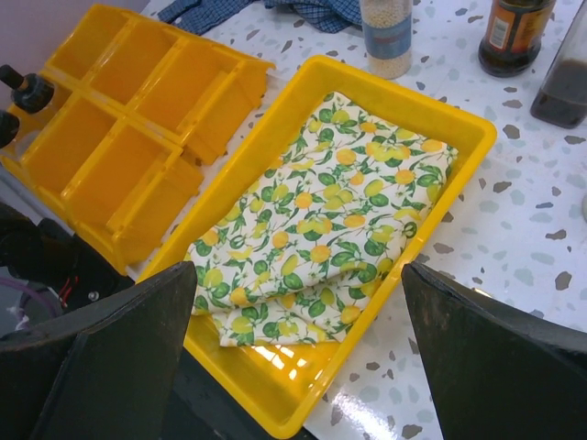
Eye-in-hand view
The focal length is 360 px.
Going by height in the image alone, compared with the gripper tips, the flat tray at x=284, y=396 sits lower.
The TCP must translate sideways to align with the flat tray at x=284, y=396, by 16mm to the left.
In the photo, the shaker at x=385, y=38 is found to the right of the gripper.
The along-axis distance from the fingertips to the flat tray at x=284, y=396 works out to 23mm.
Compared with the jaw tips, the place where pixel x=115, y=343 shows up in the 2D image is lower.
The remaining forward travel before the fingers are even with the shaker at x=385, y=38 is 355mm.
